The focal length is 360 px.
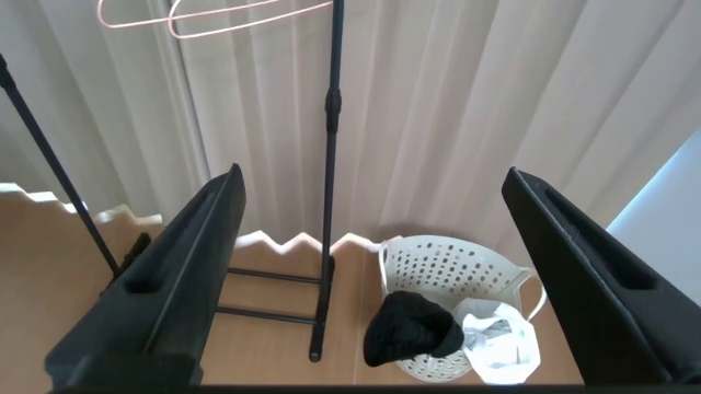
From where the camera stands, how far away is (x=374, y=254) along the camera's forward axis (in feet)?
4.984

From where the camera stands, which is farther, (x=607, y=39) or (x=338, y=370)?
(x=338, y=370)

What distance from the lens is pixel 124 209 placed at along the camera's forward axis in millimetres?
1449

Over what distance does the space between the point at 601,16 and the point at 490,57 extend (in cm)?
24.7

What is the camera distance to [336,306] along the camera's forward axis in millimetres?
1321

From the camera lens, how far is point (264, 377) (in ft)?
3.682

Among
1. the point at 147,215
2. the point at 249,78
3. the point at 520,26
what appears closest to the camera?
the point at 520,26

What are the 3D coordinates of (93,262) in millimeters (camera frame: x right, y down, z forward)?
(-986, 251, 1369)

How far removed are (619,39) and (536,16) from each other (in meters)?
0.214

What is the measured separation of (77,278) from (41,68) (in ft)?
2.429

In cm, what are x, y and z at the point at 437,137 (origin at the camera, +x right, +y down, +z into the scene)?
(27.5, -18.6, 110.3)

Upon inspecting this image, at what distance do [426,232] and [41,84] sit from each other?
138.3cm

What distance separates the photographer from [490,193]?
123.8 cm

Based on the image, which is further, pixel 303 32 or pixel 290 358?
pixel 290 358

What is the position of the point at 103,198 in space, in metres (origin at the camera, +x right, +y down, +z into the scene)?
(-0.980, 0.005, 1.418)

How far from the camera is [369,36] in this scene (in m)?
0.928

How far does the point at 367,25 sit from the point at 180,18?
1.502 ft

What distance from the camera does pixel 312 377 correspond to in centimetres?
113.4

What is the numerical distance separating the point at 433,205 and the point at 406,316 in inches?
19.94

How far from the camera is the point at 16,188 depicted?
1560 mm

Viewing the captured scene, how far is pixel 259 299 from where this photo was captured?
131.5 cm

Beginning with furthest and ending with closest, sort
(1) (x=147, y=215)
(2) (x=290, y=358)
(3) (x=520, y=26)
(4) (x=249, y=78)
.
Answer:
(1) (x=147, y=215) > (2) (x=290, y=358) > (4) (x=249, y=78) > (3) (x=520, y=26)

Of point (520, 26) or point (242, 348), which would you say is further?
point (242, 348)
